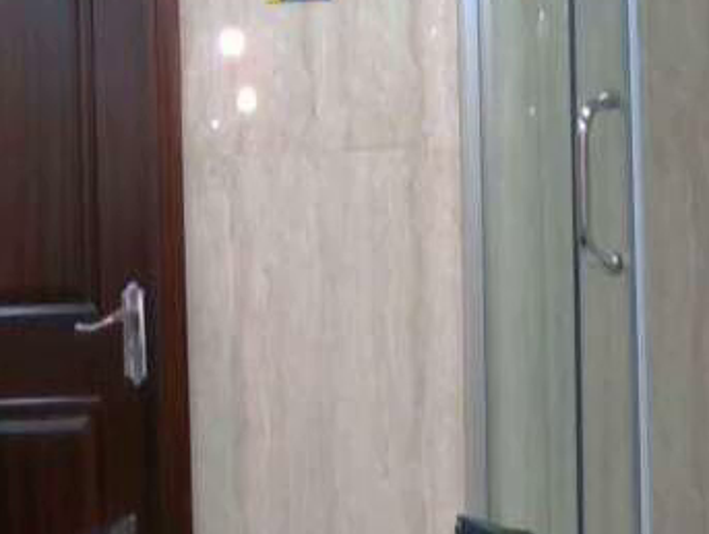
Prompt: camera to the spot at pixel 420,42 distance pls
In metres, please. Return JSON.
Response: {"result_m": 1.28}

Prompt: Taking depth into account, what's the distance between the spot at pixel 356,261 and the spot at pixel 25,485? In metres, please. Return JSON.
Response: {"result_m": 0.72}

Prompt: Please give distance of the spot at pixel 269,373 from the spot at pixel 100,220. In metres, please. Return JSON.
Response: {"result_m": 0.41}

Prompt: For the log: distance between the spot at pixel 420,42 and the spot at pixel 182,135? In metres, please. Return JSON.
Response: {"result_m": 0.45}

Prompt: Give me the range from the camera to the spot at pixel 182,135. In metres, please. Return JSON.
Response: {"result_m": 1.20}

